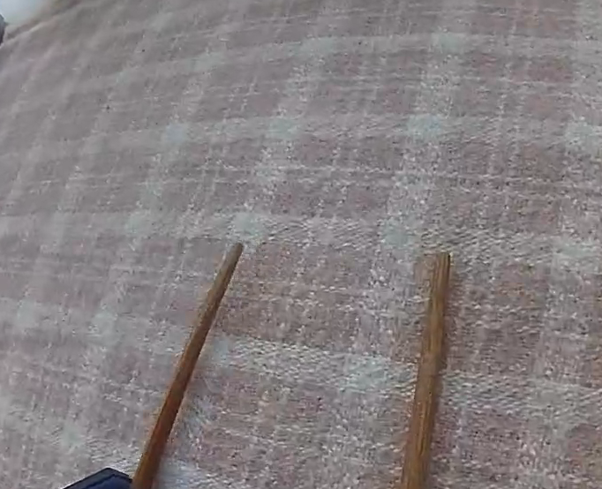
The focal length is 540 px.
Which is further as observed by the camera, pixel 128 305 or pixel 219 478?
pixel 128 305

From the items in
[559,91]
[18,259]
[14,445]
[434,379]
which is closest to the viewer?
[434,379]

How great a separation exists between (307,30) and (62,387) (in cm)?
16.1

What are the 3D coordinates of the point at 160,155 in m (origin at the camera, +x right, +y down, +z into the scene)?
(-0.054, -0.036, 0.205)

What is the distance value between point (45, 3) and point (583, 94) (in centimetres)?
37.2

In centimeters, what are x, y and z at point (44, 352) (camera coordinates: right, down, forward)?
(-9.9, 3.5, 18.9)

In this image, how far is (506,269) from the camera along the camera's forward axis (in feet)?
0.437

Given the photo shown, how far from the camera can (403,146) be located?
0.533 feet

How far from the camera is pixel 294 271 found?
158 mm

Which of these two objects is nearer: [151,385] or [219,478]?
[219,478]

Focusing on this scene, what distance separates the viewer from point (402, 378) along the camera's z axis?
0.131m

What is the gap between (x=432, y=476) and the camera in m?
0.117

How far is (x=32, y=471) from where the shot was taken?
16.9cm

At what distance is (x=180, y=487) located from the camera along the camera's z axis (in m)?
0.142

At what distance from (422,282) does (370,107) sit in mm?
66

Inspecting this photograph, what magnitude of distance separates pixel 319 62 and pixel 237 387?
0.119 metres

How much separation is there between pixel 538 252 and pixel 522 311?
0.017m

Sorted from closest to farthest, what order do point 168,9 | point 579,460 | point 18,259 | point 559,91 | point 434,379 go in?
point 579,460
point 434,379
point 559,91
point 18,259
point 168,9

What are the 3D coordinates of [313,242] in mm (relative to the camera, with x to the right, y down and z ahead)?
(4, -1, 159)

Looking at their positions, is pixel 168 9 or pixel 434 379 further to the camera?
pixel 168 9

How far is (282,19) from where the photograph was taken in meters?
0.215

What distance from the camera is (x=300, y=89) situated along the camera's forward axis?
19.0 cm

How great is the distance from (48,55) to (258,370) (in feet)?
0.865
